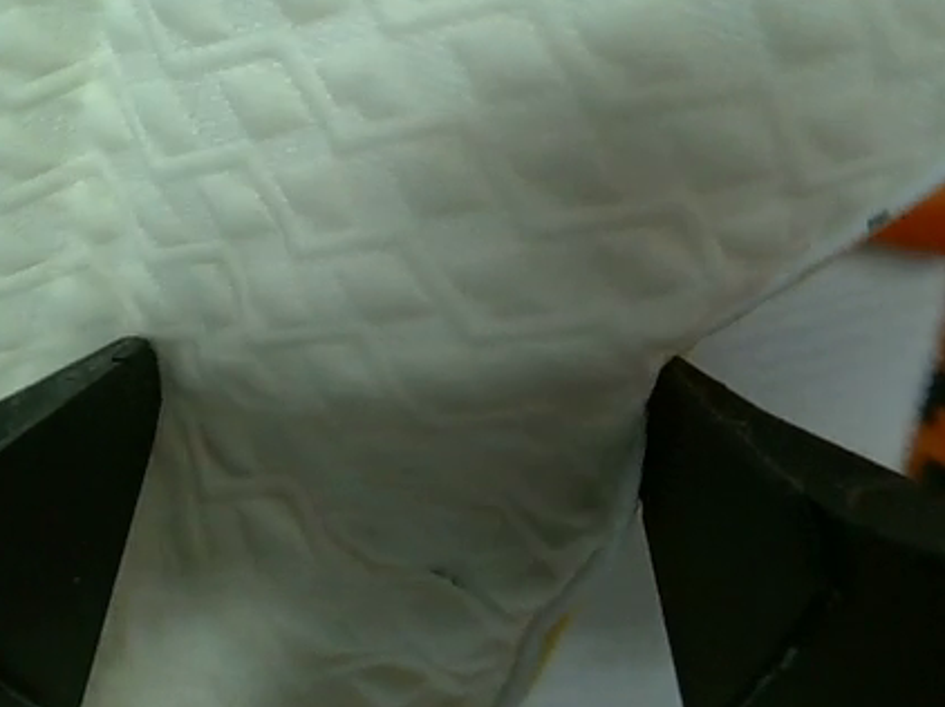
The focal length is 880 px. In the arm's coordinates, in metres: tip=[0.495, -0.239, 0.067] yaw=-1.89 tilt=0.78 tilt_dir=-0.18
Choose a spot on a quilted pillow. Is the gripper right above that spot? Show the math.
Quilted pillow: pixel (393, 54)
Spot straight below the gripper: (385, 362)
Offset right in the picture ≈ 0.008 m
Offset up in the picture ≈ 0.046 m
Picture right, in the arm's axes = (cos(yaw), sin(yaw)) = (cos(-1.89), sin(-1.89)) = (-0.314, -0.949)
Picture up, in the arm's axes = (-sin(yaw), cos(yaw)) = (0.949, -0.314)
Move = offset right × picture right + offset up × picture up = 0.008 × (-0.314, -0.949) + 0.046 × (0.949, -0.314) = (0.041, -0.022) m
Goal = tip + move = (0.495, -0.239) + (0.041, -0.022) = (0.536, -0.261) m
Length of the move = √(0.041² + (-0.022)²) = 0.047 m
Lined up (within 0.02 m)? 0.047 ≥ 0.02, so no
